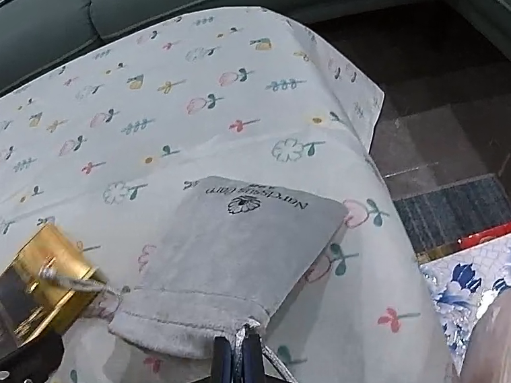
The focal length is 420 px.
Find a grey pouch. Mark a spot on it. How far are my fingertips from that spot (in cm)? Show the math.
Where the fingertips would meet: pixel (241, 363), depth: about 12.9 cm
Grey pouch: pixel (235, 258), depth: about 16.8 cm
Ahead = object depth - fingertip depth = 16.8 - 12.9 = 3.9 cm
Right of the fingertips: about -0.2 cm
Down from the fingertips: about -3.2 cm
Distance = sqrt(ahead^2 + right^2 + down^2) = sqrt(3.9^2 + (-0.2)^2 + (-3.2)^2) = 5.0 cm
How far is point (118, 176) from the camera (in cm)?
23.6
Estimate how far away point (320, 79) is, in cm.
24.3
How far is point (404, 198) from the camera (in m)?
0.686
